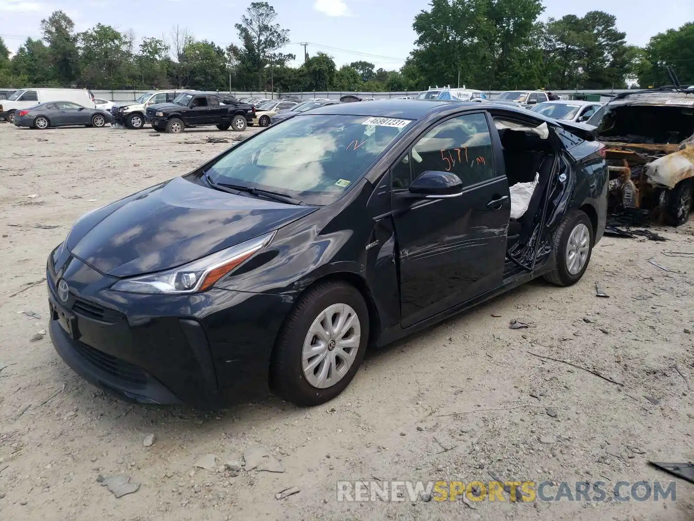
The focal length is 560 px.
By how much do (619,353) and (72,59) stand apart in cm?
7451

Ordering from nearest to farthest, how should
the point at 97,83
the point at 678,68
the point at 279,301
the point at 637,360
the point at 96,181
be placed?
the point at 279,301 < the point at 637,360 < the point at 96,181 < the point at 97,83 < the point at 678,68

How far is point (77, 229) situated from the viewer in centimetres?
359

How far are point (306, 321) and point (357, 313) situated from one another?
1.34 feet

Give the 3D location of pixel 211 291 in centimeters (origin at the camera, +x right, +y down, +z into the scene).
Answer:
(-67, 15, 277)

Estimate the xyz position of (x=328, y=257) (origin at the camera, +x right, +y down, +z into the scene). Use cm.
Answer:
(-10, -2, 311)

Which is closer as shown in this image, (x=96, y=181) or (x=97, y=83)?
(x=96, y=181)

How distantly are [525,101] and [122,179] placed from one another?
2080cm

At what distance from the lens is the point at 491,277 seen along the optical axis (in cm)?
435

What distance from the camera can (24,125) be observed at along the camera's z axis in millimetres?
25734

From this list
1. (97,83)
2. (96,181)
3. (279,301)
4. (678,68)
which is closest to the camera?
(279,301)

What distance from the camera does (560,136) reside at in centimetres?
517

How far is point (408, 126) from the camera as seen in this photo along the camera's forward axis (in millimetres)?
3812

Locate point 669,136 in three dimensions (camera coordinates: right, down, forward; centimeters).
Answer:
(514, -197, 895)

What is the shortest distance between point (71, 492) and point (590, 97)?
49.9 metres

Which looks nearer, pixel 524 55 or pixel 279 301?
pixel 279 301

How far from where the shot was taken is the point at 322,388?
10.6ft

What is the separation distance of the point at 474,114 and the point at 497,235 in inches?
37.3

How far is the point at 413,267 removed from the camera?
3.63m

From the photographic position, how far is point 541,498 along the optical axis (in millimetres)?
2645

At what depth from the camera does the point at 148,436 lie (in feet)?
9.90

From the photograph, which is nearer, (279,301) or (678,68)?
(279,301)

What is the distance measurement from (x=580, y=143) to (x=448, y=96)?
2002 cm
